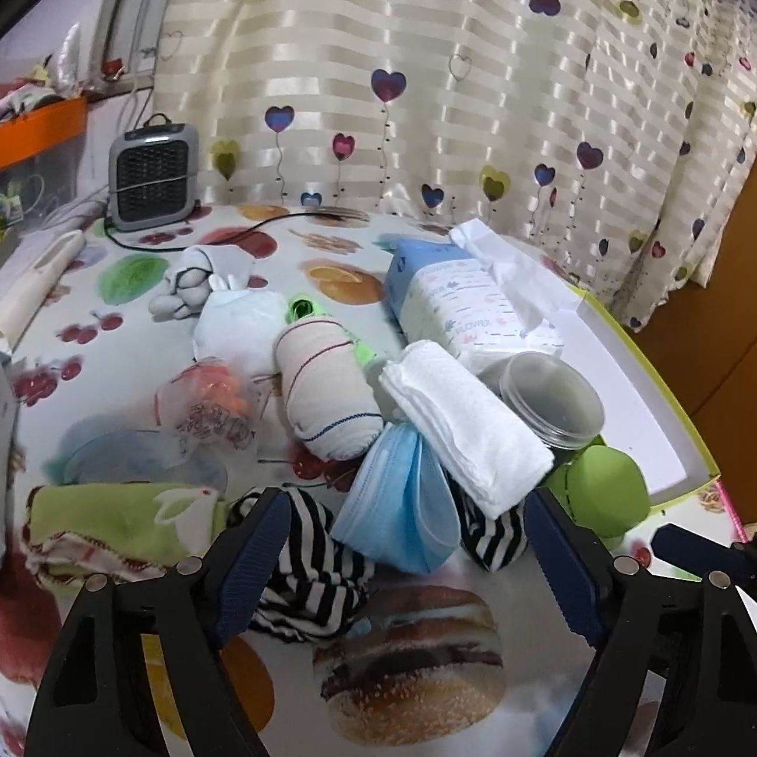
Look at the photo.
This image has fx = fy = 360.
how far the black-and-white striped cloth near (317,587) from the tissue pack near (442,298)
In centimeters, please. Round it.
18

